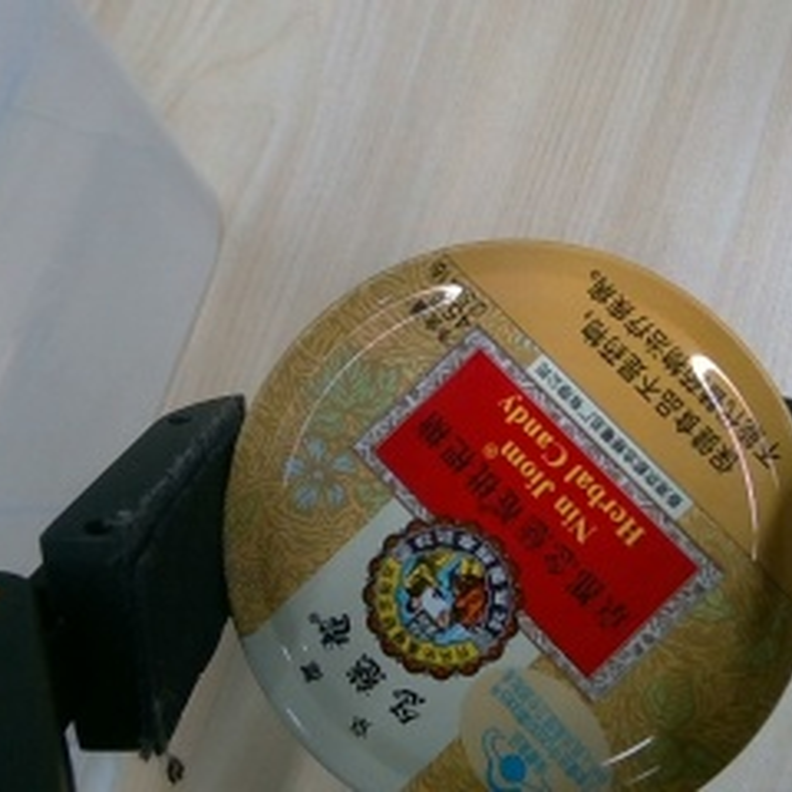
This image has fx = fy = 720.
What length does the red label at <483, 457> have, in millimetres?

34

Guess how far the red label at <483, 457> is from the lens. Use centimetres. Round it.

8

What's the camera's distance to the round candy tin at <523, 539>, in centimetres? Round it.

8

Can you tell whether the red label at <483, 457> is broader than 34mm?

no

